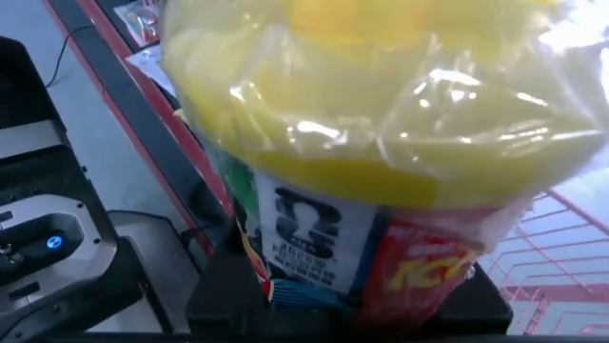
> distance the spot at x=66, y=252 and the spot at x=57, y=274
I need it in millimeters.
The estimated distance from the spot at x=57, y=274 to the spot at x=66, y=252 is 28 millimeters.
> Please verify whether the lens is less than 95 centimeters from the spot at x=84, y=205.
Yes
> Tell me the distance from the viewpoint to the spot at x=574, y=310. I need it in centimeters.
The spot at x=574, y=310 appears at a camera distance of 46 centimeters.
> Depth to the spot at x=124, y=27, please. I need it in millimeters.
Along the camera's viewing axis, the spot at x=124, y=27 is 661 millimeters out.
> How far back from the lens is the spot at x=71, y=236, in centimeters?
The distance from the camera to the spot at x=71, y=236 is 39 centimeters.
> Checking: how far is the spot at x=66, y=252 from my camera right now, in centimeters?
Seen from the camera, the spot at x=66, y=252 lies at a depth of 38 centimeters.
